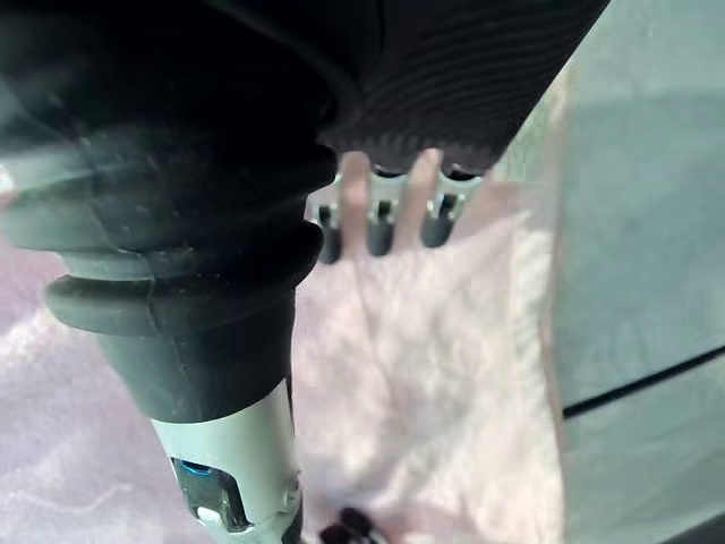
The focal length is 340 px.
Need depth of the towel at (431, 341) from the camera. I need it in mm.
Its depth is about 283 millimetres.
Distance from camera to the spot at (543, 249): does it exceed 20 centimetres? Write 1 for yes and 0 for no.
1
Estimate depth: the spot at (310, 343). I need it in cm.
About 27 centimetres.
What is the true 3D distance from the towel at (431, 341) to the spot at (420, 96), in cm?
Close to 23 centimetres.
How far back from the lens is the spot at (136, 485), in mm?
283 millimetres from the camera.
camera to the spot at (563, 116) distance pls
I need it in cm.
About 25 centimetres from the camera.
